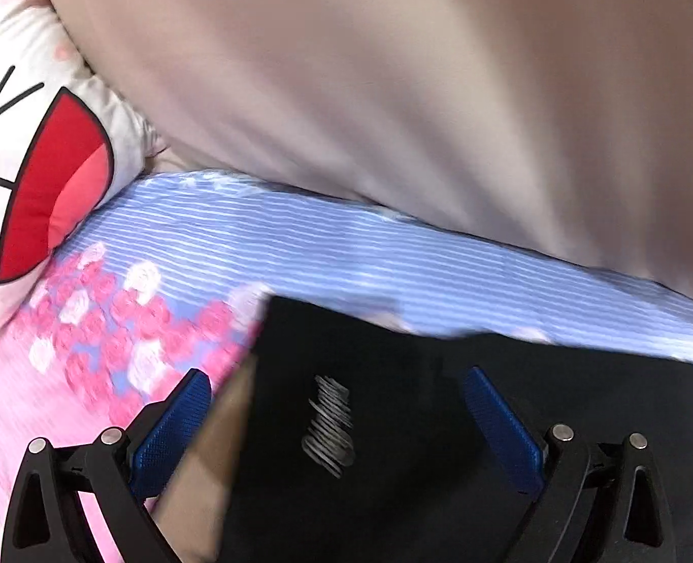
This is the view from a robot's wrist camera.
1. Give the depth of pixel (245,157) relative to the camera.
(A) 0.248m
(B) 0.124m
A
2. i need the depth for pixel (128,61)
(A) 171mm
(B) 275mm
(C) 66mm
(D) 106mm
A
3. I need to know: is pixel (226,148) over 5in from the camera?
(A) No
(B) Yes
B
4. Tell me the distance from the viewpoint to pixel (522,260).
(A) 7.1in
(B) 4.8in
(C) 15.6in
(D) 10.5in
D
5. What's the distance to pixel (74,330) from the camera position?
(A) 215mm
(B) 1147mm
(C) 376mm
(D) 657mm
A
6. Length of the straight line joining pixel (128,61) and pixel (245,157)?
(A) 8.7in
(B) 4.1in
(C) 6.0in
C
